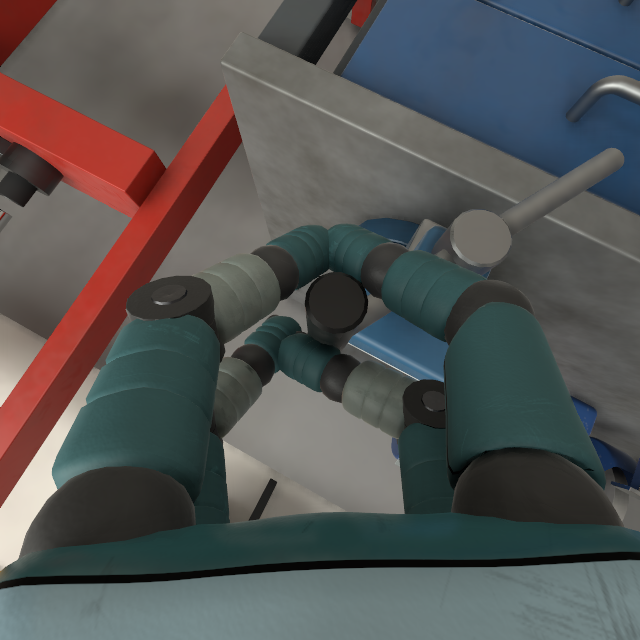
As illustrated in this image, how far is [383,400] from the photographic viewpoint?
0.104 metres

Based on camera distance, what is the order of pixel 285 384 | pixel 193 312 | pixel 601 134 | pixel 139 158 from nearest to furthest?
pixel 193 312
pixel 601 134
pixel 139 158
pixel 285 384

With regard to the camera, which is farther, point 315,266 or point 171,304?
point 315,266

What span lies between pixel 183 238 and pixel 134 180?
40.0cm

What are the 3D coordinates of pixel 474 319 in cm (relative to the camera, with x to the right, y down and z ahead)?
(3.0, 0.0, 7.0)

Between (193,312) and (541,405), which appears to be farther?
(193,312)

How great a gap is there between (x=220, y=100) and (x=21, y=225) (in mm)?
726

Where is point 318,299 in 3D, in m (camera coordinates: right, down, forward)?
(0.000, -0.006, 0.100)

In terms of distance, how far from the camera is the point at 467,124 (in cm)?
29.7

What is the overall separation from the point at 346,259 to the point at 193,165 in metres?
0.664

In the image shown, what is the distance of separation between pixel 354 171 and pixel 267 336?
0.803 ft

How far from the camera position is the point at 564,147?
0.294m

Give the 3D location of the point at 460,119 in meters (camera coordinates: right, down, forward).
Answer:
(0.117, -0.167, 0.298)

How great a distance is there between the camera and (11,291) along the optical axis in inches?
37.74

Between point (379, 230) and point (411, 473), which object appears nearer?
point (411, 473)

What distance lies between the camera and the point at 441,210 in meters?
0.310

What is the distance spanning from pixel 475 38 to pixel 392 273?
1.133 ft

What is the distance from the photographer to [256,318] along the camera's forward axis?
9.0 centimetres

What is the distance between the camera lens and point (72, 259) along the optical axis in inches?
38.53

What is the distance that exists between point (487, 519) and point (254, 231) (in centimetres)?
102.0

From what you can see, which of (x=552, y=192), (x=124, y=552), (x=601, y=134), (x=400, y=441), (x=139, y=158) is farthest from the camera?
(x=139, y=158)

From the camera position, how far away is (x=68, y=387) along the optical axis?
624mm

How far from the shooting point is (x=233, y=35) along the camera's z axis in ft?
3.711
